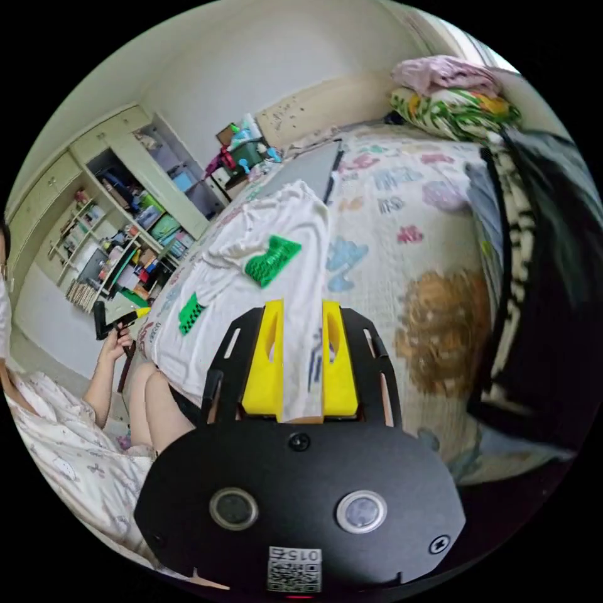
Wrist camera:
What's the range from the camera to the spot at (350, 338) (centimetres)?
8.8
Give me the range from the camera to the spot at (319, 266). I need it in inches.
14.8
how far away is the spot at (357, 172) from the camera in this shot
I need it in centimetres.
59.0
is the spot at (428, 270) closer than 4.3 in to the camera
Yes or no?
no
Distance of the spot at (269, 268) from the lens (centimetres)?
42.6
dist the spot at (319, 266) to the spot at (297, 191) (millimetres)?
432
